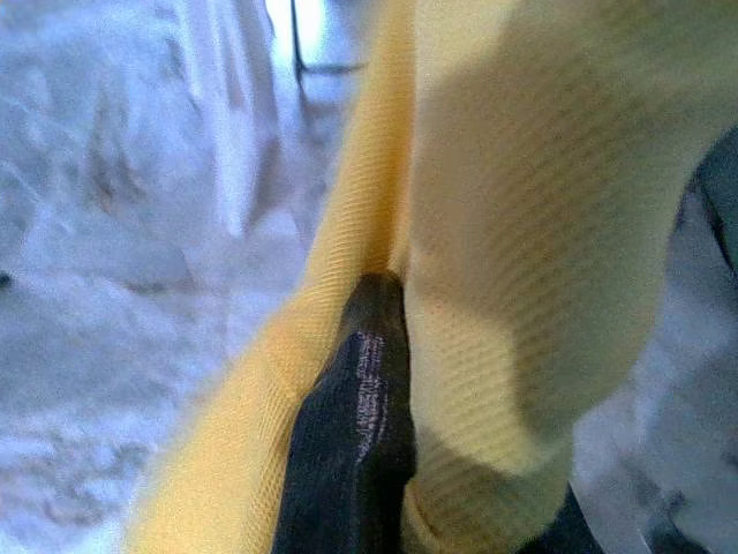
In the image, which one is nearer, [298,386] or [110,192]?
[298,386]

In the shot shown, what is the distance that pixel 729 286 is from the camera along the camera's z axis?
3.080ft

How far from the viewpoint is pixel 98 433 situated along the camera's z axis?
0.77 metres

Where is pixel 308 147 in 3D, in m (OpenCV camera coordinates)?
(-0.148, -0.302, 1.089)

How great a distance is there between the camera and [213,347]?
0.84 meters

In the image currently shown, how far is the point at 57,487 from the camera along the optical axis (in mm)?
725

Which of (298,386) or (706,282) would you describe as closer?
(298,386)

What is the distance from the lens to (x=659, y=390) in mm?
860

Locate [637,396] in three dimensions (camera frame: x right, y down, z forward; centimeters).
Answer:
(49.3, 22.4, 85.5)

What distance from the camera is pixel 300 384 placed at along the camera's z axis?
89mm

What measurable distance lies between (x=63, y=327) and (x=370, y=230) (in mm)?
972

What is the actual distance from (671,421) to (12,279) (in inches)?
51.00

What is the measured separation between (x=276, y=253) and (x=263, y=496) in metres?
0.88

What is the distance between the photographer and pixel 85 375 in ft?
2.70

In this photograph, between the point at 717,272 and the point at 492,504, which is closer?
the point at 492,504

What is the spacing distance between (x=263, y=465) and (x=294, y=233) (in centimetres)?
89.7

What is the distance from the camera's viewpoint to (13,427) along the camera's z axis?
77.6 cm
